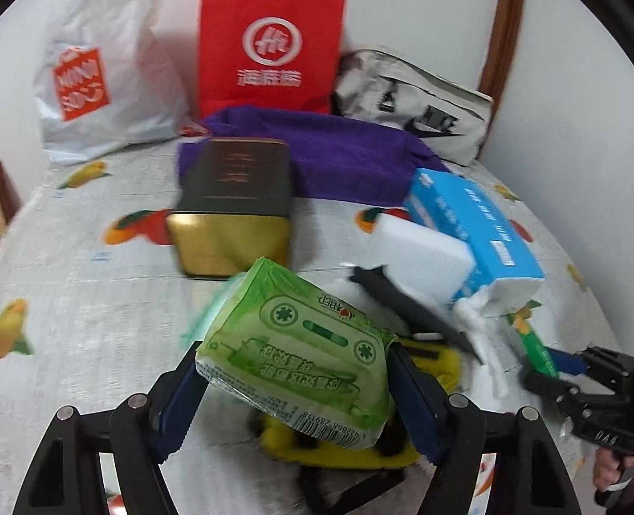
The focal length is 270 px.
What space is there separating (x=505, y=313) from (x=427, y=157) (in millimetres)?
277

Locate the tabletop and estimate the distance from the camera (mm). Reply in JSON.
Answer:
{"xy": [79, 303], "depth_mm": 149}

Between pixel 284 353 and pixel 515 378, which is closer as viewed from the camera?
pixel 284 353

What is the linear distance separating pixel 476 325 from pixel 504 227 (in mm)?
109

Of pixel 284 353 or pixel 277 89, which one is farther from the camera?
pixel 277 89

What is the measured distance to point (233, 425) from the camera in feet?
0.405

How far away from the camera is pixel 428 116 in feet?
1.414

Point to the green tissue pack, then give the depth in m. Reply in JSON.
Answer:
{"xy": [302, 357], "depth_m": 0.085}

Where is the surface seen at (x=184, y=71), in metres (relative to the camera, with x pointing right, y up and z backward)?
(-0.212, 0.317, -0.340)

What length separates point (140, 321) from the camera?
0.155m

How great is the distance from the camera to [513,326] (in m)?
0.212

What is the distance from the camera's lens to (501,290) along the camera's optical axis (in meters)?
0.184

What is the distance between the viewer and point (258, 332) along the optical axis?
8.6cm

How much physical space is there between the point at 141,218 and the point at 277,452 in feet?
0.769

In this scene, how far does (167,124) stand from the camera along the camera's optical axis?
0.330 meters

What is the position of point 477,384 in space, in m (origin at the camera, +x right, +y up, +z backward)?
(0.123, -0.092, -0.164)

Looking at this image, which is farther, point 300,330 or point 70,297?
point 70,297

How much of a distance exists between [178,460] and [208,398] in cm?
4.2

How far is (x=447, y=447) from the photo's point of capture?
0.177 feet
